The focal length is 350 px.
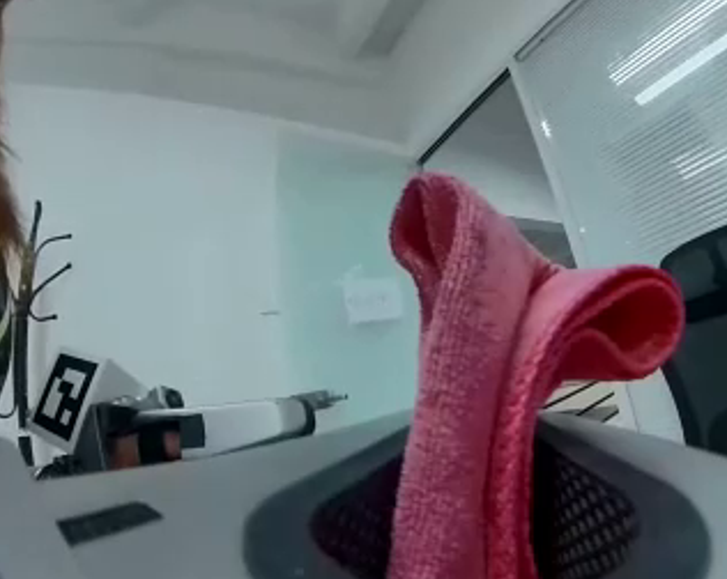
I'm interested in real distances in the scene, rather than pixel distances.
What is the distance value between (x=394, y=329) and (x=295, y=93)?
170.8cm

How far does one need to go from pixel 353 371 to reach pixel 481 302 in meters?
1.588

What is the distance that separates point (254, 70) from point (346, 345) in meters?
1.887

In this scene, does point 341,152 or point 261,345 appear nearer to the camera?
point 261,345

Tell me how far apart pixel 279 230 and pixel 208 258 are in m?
0.347

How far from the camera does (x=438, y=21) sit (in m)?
1.896

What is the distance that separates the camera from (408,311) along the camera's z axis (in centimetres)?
180.9

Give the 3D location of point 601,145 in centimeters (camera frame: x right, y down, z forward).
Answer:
(83.7, -52.4, 98.0)

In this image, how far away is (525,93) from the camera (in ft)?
4.196

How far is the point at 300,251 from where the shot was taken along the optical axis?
1726mm

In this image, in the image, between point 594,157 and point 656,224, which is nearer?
point 656,224

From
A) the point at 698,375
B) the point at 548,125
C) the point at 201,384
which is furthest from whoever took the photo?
the point at 201,384

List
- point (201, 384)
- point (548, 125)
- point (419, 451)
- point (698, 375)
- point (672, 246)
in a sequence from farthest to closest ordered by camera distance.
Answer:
point (201, 384), point (548, 125), point (672, 246), point (698, 375), point (419, 451)

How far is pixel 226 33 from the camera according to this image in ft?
6.832

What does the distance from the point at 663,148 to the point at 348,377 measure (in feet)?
5.107

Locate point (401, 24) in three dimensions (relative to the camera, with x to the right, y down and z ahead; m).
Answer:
(0.156, -2.007, 2.232)

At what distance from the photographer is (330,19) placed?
2232 mm

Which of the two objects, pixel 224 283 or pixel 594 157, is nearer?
pixel 594 157

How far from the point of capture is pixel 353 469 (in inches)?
2.97

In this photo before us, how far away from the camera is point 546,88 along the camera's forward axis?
1198 mm

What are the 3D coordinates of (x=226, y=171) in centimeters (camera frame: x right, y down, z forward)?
(-70.2, -56.1, 172.8)

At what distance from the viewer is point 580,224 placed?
1091mm

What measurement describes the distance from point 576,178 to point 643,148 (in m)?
0.293
